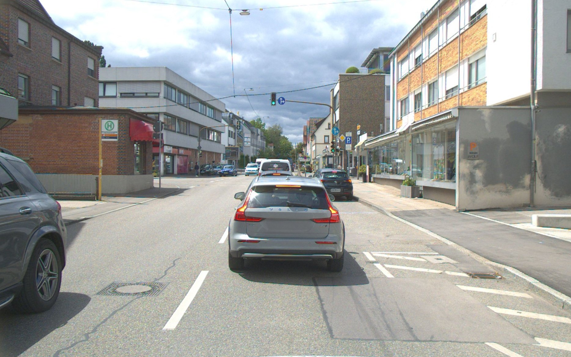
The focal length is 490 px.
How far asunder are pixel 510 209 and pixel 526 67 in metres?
4.99

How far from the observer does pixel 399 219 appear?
51.8 feet

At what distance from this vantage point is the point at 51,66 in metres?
31.4

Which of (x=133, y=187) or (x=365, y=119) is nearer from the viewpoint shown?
(x=133, y=187)

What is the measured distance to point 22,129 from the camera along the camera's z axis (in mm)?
25721

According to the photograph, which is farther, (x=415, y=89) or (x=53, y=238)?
(x=415, y=89)

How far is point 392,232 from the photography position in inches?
511

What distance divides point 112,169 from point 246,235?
20401 mm

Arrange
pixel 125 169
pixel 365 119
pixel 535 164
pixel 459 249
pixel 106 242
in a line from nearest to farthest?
1. pixel 459 249
2. pixel 106 242
3. pixel 535 164
4. pixel 125 169
5. pixel 365 119

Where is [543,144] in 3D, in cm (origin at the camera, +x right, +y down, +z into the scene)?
(880, -111, 1670)

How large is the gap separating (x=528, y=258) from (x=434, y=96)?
70.8ft

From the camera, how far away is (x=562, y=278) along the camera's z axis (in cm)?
704

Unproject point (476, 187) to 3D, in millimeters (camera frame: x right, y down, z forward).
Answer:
(6543, 298, 16778)

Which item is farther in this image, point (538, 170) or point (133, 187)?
point (133, 187)

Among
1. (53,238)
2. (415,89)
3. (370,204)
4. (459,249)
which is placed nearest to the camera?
(53,238)

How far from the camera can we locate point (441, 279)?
24.5 ft

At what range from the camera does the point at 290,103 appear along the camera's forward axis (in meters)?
37.7

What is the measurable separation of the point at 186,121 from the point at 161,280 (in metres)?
63.4

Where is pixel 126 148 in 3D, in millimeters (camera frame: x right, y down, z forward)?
(-8265, -1474, 25806)

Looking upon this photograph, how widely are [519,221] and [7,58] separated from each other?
85.4ft

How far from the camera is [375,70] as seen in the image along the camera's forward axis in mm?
55269

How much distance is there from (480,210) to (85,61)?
30.7 metres

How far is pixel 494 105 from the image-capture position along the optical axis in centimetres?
1668
